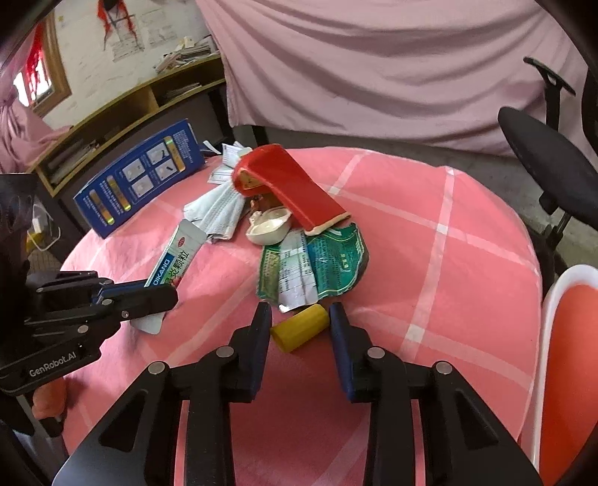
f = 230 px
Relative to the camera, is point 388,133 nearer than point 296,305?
no
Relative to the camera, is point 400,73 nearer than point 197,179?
no
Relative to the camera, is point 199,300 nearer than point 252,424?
no
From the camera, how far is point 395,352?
It's about 0.10 m away.
